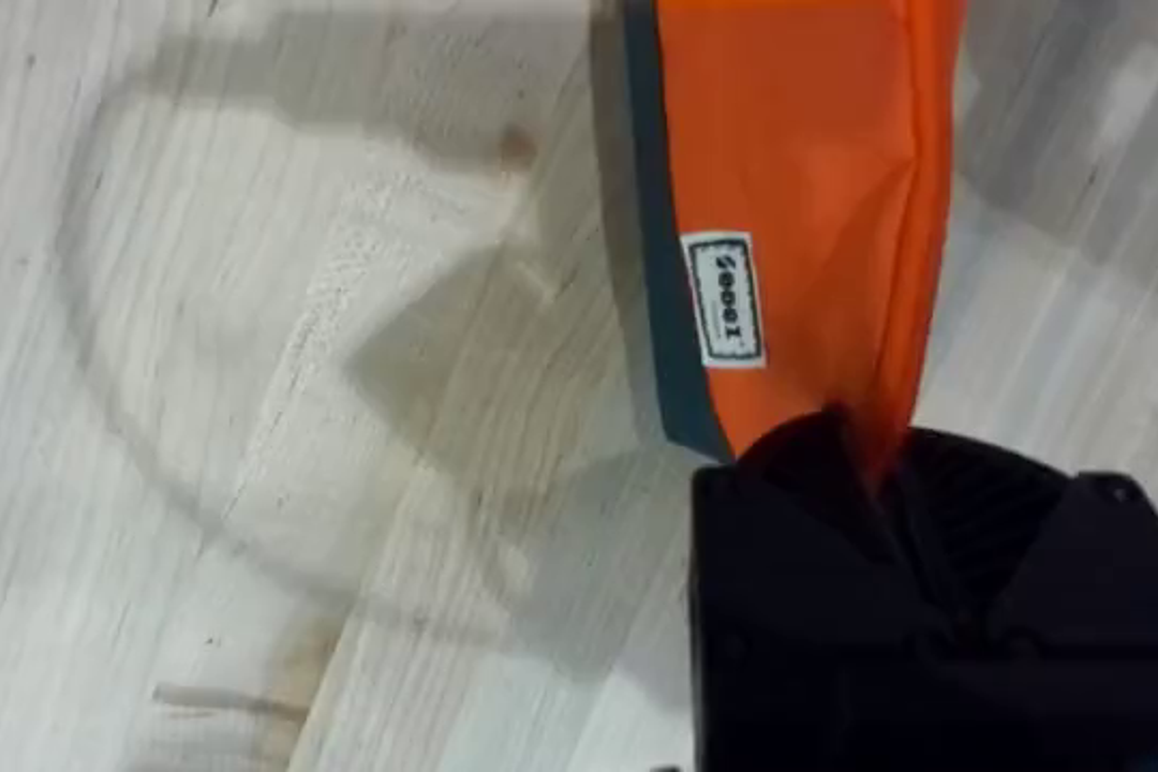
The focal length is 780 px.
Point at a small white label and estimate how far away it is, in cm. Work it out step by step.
Location: (719, 247)
Endpoints: (715, 232), (734, 368)
Apparent size = sqrt((734 - 715)^2 + (368 - 232)^2) = 137 px
Physical size ≈ 3.6 cm
Distance = focal length * physical size / apparent size = 780 * 3.6 / 137 = 20.5 cm
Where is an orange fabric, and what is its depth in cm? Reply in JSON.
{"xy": [805, 78], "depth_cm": 16.8}
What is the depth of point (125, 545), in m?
0.233
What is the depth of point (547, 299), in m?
0.247
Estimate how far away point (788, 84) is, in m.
0.166
